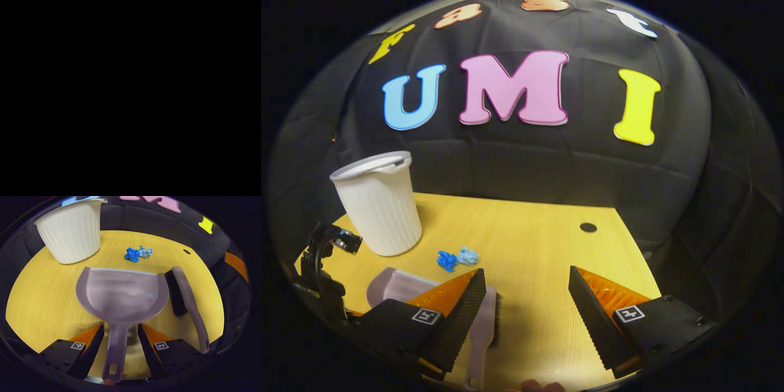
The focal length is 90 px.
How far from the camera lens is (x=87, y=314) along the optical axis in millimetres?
165

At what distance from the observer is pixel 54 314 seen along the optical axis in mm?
148

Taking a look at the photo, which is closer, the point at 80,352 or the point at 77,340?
the point at 80,352

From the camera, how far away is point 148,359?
0.231 ft

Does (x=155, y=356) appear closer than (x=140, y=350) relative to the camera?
Yes

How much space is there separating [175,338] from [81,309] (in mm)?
237

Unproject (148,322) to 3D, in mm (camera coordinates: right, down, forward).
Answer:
(40, 69, 174)

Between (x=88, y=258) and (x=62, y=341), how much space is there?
0.893ft

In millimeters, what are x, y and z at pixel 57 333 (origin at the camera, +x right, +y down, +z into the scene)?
(-170, 106, 129)

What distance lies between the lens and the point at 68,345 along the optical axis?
0.06 meters

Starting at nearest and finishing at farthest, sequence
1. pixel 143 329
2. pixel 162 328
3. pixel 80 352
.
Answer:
pixel 80 352 < pixel 143 329 < pixel 162 328

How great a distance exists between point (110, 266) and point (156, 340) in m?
0.22

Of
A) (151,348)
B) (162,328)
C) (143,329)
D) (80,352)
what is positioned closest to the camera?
(80,352)

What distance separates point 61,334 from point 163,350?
0.677 feet

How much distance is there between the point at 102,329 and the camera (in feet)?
0.43

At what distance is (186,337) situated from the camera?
17.0cm

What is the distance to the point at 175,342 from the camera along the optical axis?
0.246ft

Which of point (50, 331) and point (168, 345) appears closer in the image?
point (168, 345)

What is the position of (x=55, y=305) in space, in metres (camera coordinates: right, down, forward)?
(-0.187, 0.032, 0.157)

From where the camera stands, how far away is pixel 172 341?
77 mm

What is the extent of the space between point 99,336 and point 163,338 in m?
0.09

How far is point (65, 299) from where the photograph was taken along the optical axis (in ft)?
0.56

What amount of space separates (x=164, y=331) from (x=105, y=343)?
0.429ft
